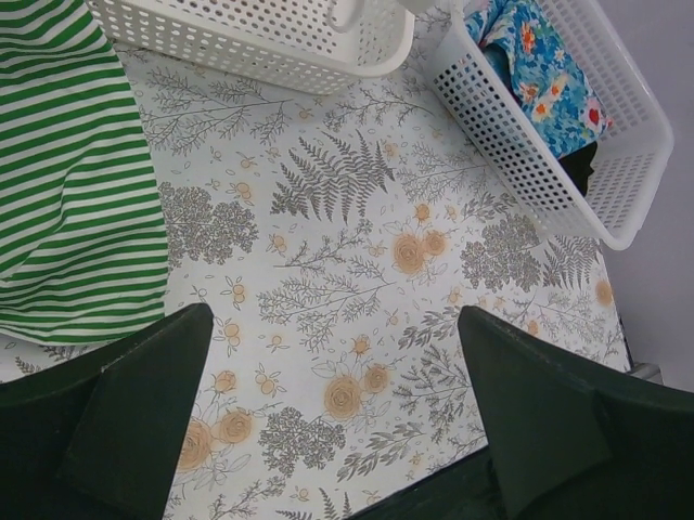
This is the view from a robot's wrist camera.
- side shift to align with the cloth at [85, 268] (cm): left by 18
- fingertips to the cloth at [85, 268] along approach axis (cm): 10
